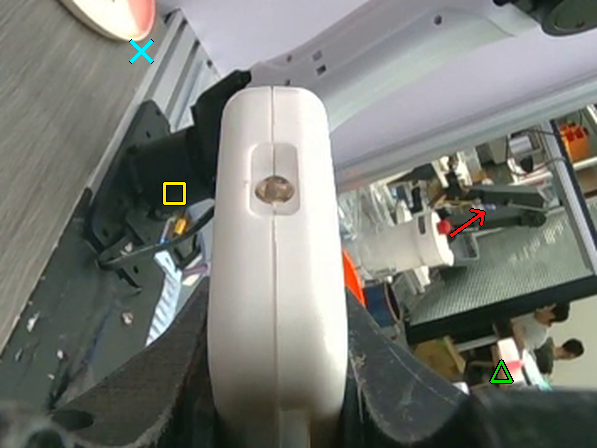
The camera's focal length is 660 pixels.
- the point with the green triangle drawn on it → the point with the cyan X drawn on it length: 2.69 metres
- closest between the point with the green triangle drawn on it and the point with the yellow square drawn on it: the point with the yellow square drawn on it
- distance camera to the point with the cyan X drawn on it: 0.66 metres
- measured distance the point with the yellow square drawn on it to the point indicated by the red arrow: 1.04 metres
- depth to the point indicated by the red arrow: 1.45 metres
